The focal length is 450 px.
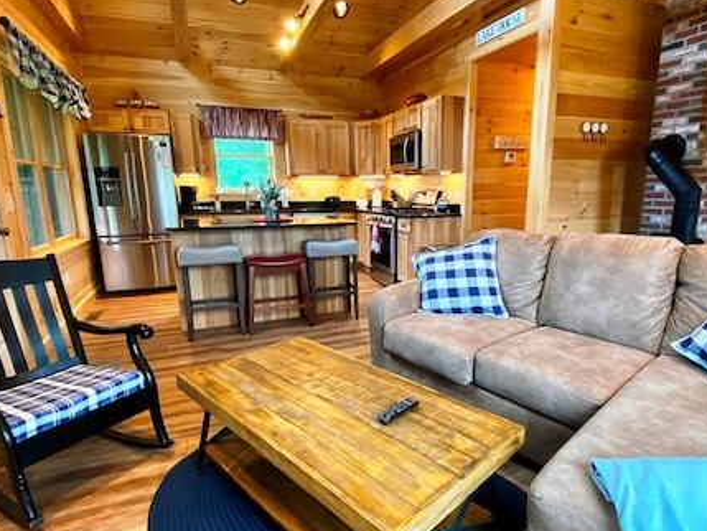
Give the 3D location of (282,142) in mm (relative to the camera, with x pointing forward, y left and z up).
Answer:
(6767, 1012, 1806)

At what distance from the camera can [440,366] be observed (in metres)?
2.15

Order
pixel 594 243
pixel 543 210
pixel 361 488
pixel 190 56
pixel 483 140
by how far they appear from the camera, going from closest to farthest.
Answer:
pixel 361 488, pixel 594 243, pixel 543 210, pixel 483 140, pixel 190 56

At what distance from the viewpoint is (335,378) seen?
185 centimetres

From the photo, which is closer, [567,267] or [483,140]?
[567,267]

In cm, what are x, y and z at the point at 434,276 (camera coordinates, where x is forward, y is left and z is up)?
(263, -49, -7)

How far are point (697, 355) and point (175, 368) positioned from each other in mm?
3068

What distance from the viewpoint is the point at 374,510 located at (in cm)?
107

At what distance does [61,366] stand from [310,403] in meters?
1.41

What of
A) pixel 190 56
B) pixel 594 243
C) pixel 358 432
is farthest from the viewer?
pixel 190 56

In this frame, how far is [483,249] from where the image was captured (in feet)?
8.55

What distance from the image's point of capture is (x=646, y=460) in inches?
42.7

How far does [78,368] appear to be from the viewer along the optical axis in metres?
2.27

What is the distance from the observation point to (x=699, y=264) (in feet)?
6.17

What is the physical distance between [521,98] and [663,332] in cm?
372

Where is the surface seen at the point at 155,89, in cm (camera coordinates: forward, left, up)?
(627, 261, 233)

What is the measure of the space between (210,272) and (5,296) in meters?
1.75

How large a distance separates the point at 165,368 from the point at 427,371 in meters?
1.92

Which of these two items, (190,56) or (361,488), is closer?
(361,488)

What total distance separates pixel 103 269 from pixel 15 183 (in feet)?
7.11

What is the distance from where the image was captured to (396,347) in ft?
7.98

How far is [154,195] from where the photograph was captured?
213 inches

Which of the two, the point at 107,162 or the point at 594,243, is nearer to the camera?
the point at 594,243
